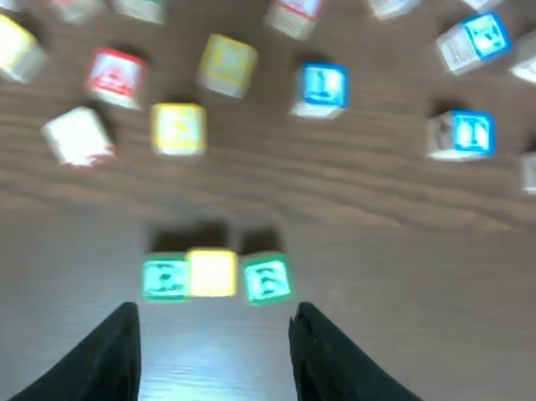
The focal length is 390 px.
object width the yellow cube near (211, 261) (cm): 3.0
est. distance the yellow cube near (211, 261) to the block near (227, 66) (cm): 13.5
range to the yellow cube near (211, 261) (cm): 25.8
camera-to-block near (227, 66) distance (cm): 26.8
